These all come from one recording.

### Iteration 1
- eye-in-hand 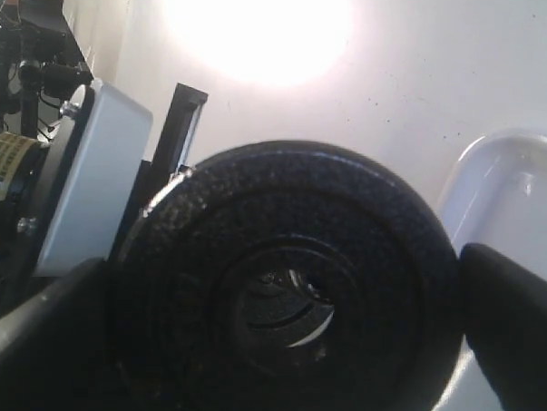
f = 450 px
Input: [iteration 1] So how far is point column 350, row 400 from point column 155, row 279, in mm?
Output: approx. 50 mm

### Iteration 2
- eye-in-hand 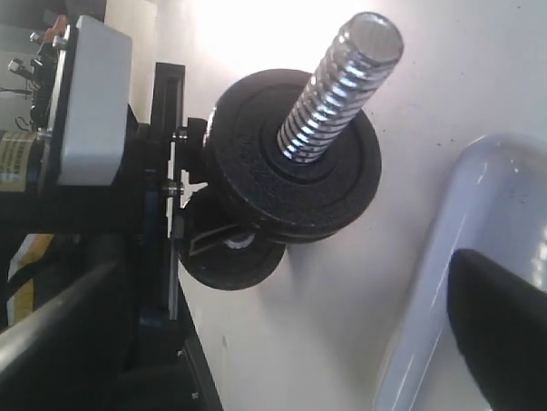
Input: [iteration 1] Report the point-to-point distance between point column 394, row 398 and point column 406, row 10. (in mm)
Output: approx. 266 mm
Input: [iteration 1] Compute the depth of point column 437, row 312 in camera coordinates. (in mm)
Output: approx. 100 mm
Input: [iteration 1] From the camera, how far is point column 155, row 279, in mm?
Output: approx. 97 mm
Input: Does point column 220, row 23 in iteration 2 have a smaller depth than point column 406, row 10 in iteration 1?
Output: no
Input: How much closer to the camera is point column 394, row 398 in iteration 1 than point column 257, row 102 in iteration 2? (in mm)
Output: 100 mm
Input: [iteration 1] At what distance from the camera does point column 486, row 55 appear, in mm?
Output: approx. 241 mm
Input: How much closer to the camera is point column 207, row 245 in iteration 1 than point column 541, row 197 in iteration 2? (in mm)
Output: 87 mm
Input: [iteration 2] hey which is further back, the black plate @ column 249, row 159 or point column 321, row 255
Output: point column 321, row 255
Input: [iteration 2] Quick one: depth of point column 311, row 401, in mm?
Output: approx. 343 mm
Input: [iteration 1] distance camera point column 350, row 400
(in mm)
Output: approx. 100 mm
